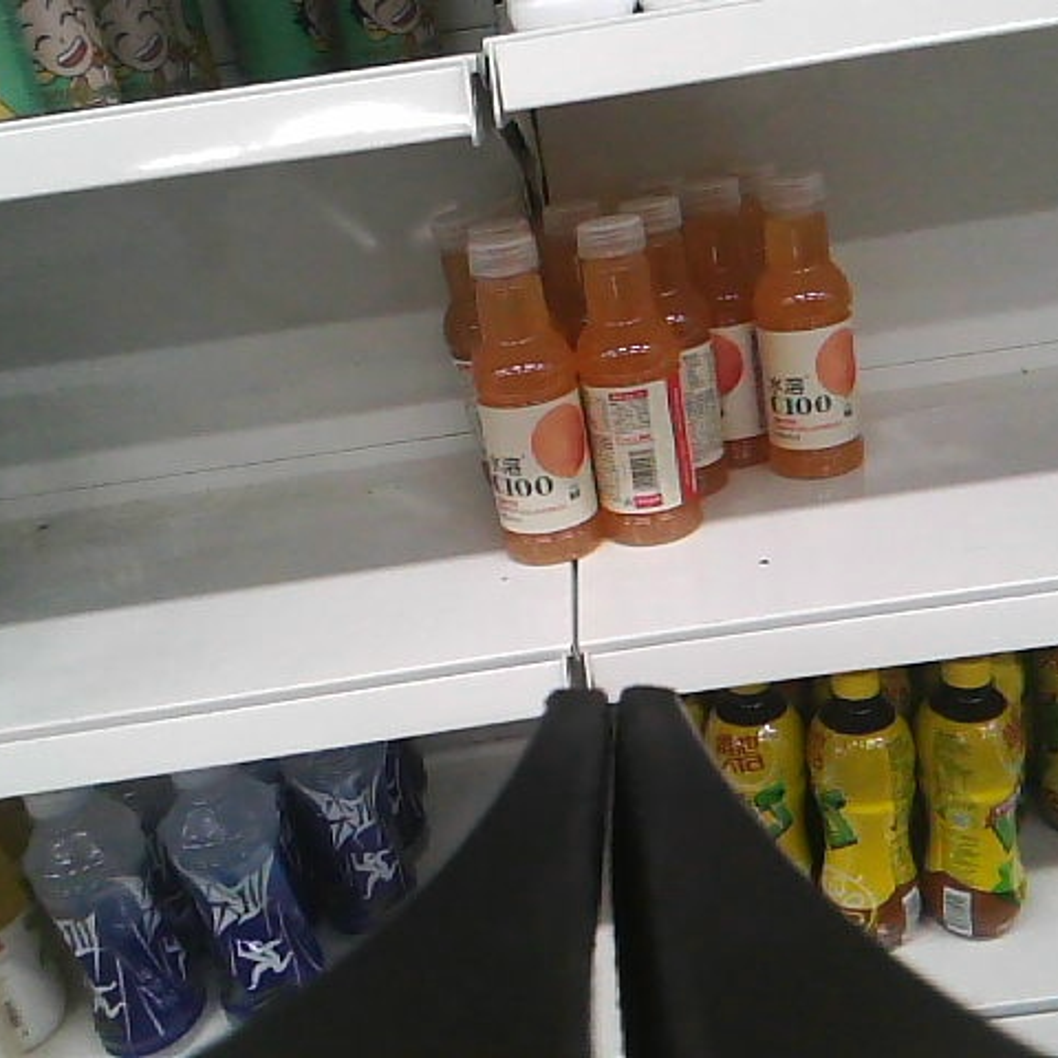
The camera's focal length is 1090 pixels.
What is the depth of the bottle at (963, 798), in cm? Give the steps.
Real size: about 5.6 cm
Edges: (927, 800), (1019, 796)
Apparent size = sqrt((1019 - 927)^2 + (800 - 796)^2) = 92 px
Depth = focal length * real size / apparent size = 1090 * 5.6 / 92 = 66.3 cm
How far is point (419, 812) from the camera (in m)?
0.896
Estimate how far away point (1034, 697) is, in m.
0.772
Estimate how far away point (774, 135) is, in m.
0.812
